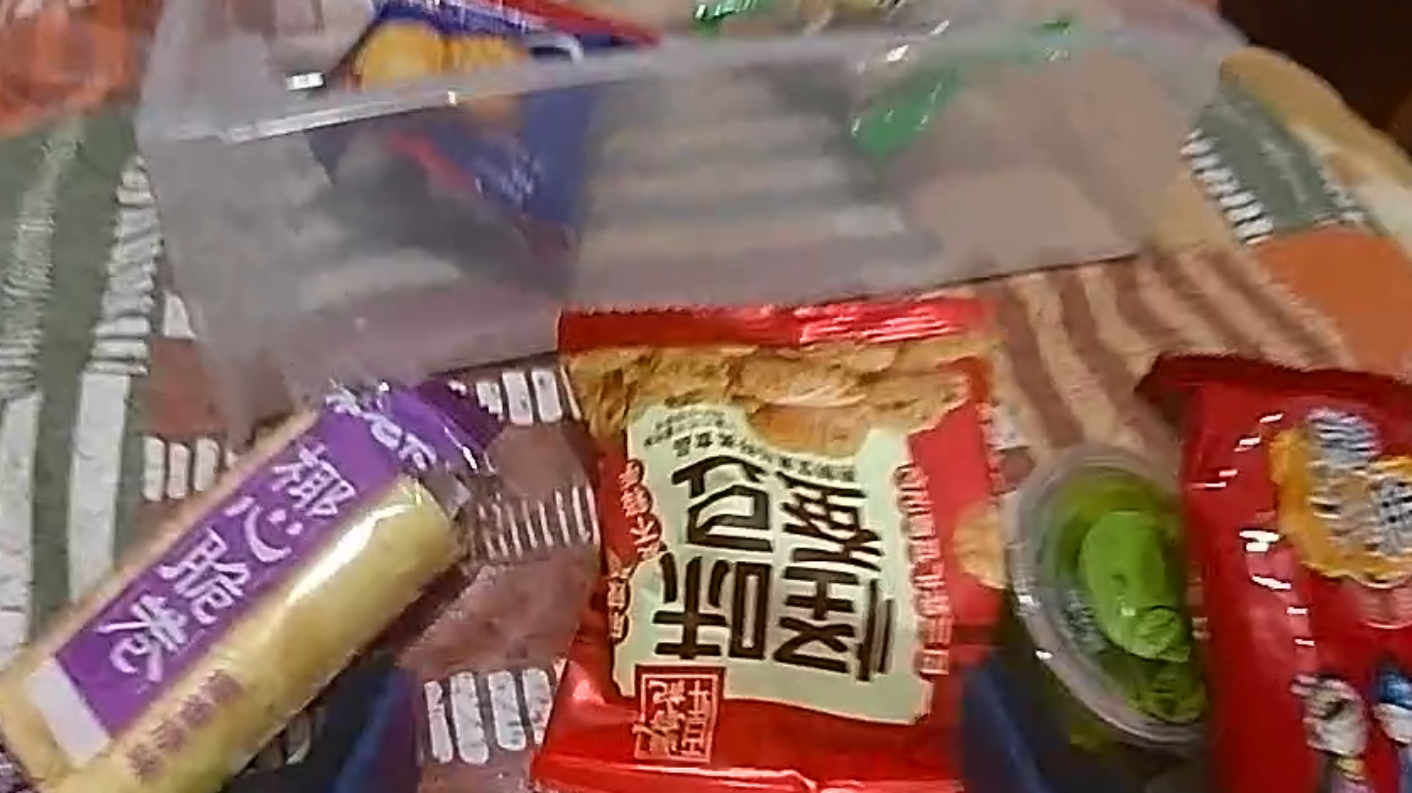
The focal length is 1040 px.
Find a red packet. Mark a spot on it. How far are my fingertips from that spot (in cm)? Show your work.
Where the fingertips would meet: at (694, 680), depth ≈ 13.1 cm
Red packet: at (778, 553), depth ≈ 16.5 cm
Forward = object depth - fingertip depth = 16.5 - 13.1 = 3.4 cm
Right of the fingertips ≈ 1.3 cm
Down from the fingertips ≈ -1.2 cm
Distance = √(forward² + right² + down²) = √(3.4² + 1.3² + (-1.2)²) = 3.8 cm
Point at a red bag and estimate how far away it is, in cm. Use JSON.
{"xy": [1353, 621], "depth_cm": 15.4}
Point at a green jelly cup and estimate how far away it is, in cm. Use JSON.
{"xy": [1116, 604], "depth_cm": 16.4}
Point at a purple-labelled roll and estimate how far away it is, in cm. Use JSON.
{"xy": [254, 621], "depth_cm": 16.2}
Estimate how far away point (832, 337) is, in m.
0.199
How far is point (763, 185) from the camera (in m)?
0.216
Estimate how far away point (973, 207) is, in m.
0.244
